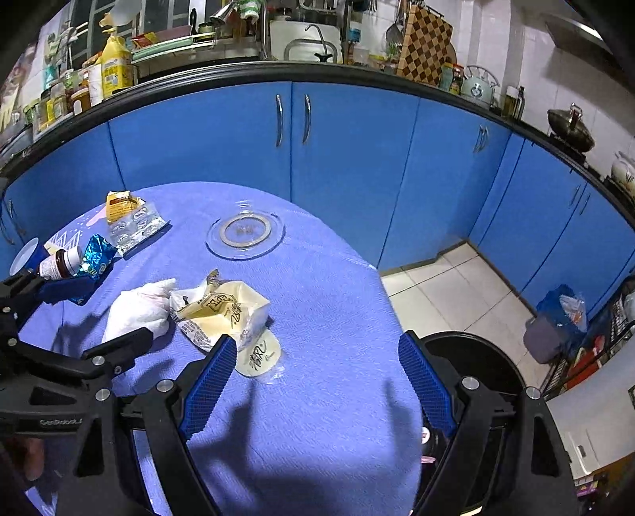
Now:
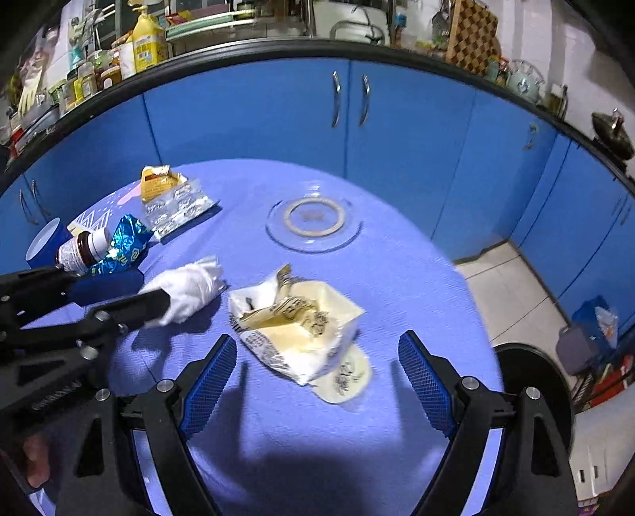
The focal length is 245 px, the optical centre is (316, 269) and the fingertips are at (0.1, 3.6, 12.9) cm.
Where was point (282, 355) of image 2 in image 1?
[209, 338]
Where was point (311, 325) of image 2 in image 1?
[231, 315]
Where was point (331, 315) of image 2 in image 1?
[244, 305]
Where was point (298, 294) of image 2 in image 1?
[221, 291]
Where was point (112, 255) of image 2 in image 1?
[84, 269]
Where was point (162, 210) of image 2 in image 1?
[123, 230]
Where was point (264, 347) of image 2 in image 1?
[195, 332]
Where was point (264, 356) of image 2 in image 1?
[195, 339]
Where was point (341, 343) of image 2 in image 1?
[253, 328]
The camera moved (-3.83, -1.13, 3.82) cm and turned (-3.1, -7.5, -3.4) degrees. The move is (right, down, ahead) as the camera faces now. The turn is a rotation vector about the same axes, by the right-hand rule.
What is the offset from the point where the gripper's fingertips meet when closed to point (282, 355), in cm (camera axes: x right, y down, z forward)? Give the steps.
Match in image 1: (209, 338)
Lens distortion: too large to triangulate
Estimated depth ≈ 12.7 cm
Right of the camera ≈ -1.9 cm
Down from the camera ≈ 4.7 cm
From the fingertips = (right, down, depth) − fingertips = (-1.9, 4.7, 12.7) − (0.1, 3.6, 12.9) = (-2.0, 1.1, -0.2) cm
Between the fingers? yes
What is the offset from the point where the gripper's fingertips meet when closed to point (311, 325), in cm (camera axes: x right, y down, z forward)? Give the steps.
Match in image 1: (231, 315)
Lens distortion: too large to triangulate
Estimated depth ≈ 13.5 cm
Right of the camera = (x − centre x) × depth / focal length = (311 − 316) × 13.5 / 245 = -0.3 cm
Down from the camera = (y − centre y) × depth / focal length = (325 − 269) × 13.5 / 245 = 3.1 cm
From the fingertips = (right, down, depth) − fingertips = (-0.3, 3.1, 13.5) − (0.1, 3.6, 12.9) = (-0.4, -0.5, 0.6) cm
Between the fingers? maybe
